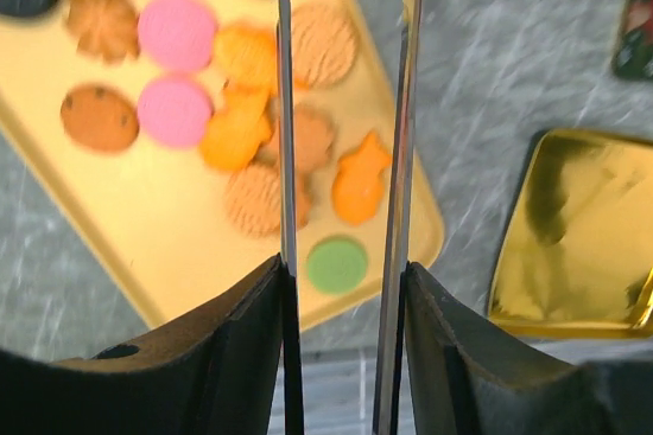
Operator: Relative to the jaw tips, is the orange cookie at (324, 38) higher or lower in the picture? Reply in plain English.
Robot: In the picture, the orange cookie at (324, 38) appears higher than the jaw tips.
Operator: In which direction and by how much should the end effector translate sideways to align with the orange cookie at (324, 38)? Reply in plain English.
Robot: The horizontal offset in the image from the tool tip to the orange cookie at (324, 38) is 2.1 centimetres to the left.
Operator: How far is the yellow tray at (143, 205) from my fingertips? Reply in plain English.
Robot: The yellow tray at (143, 205) is located 21.3 centimetres from the end effector's fingertips.
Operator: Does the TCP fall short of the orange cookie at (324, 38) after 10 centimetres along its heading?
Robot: yes
